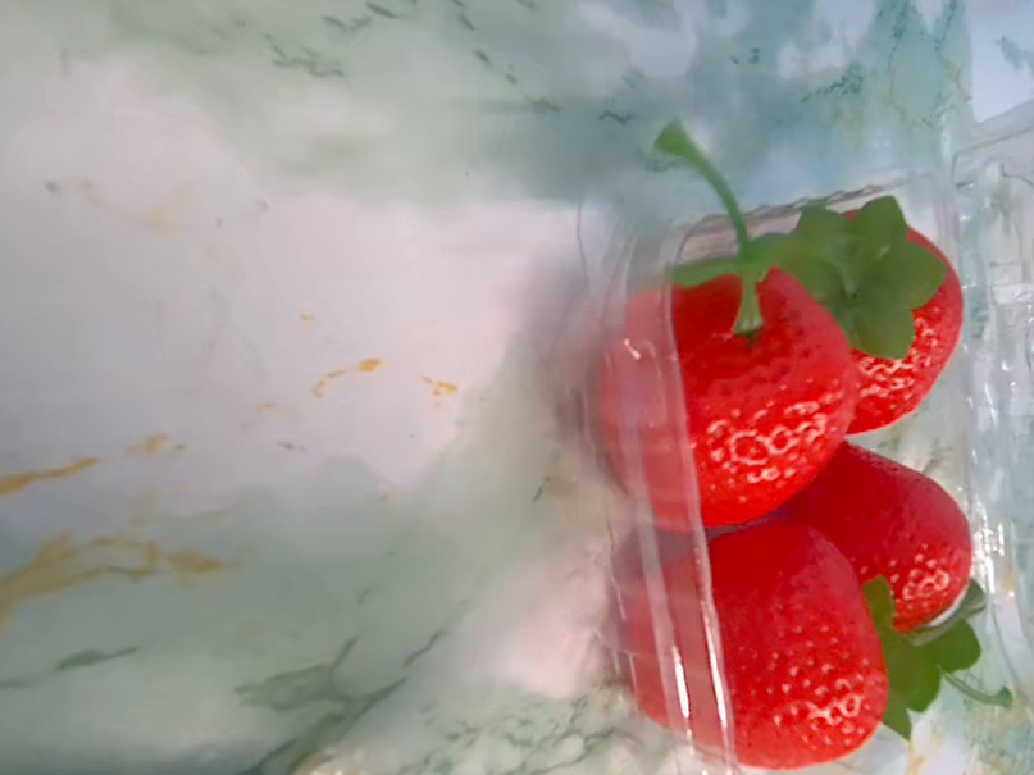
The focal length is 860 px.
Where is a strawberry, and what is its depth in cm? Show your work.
Pixel: (797, 639)
Edges: (627, 672), (875, 628)
Size in pixels = √((875 - 627)² + (672 - 628)²) = 252 px
Real size ≈ 4.3 cm
Depth = focal length × real size / size in pixels = 860 × 4.3 / 252 = 14.7 cm
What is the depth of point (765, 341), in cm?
13.3
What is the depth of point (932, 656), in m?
0.16
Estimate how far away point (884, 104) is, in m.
0.22
